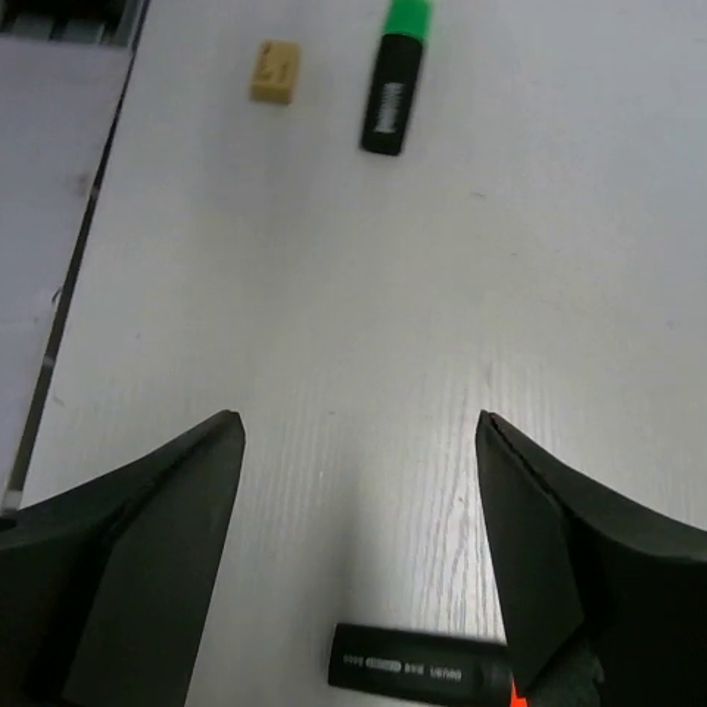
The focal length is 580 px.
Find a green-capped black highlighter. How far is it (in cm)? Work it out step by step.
Location: (399, 58)
Edges: (375, 70), (417, 80)
Apparent span = sqrt((417 - 375)**2 + (80 - 70)**2) = 43 px
Actual span ~ 2.4 cm
Depth = focal length * actual span / apparent span = 580 * 2.4 / 43 = 32.4 cm
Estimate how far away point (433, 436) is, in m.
0.272
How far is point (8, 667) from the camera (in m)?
0.061
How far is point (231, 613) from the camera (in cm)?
24.3
